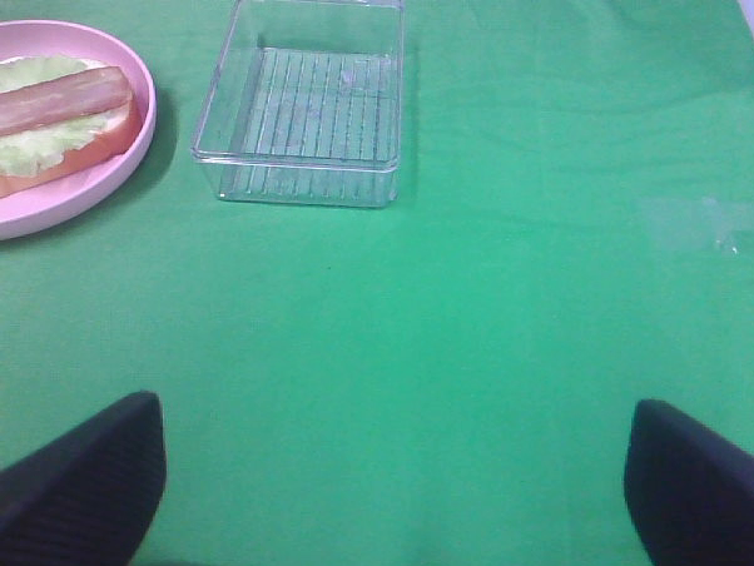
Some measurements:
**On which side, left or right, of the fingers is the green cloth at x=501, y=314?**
right

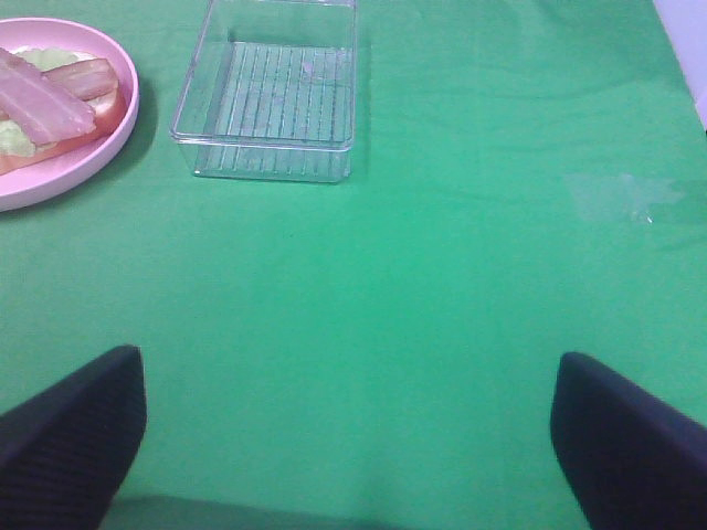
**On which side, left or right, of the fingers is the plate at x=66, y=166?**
left

